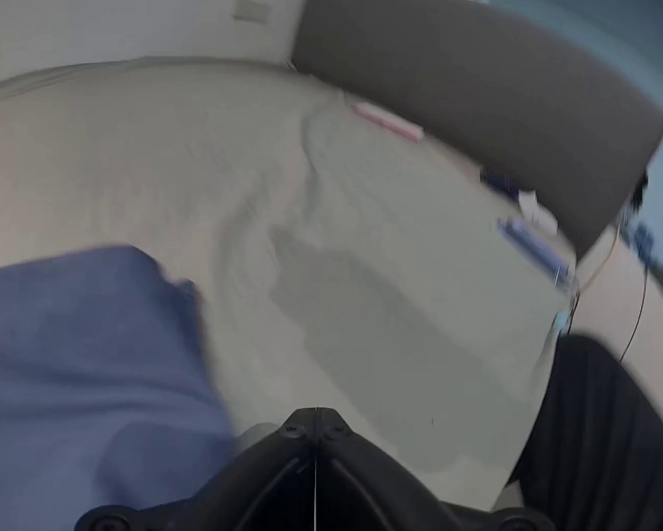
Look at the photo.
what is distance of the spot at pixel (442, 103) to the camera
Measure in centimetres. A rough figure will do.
81 centimetres
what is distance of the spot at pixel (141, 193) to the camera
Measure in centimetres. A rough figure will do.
25 centimetres
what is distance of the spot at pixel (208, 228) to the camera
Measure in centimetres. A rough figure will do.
24 centimetres
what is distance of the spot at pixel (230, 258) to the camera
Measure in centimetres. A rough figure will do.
22 centimetres
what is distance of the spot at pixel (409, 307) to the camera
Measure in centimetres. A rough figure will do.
26 centimetres
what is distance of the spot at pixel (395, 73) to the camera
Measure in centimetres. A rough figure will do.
89 centimetres
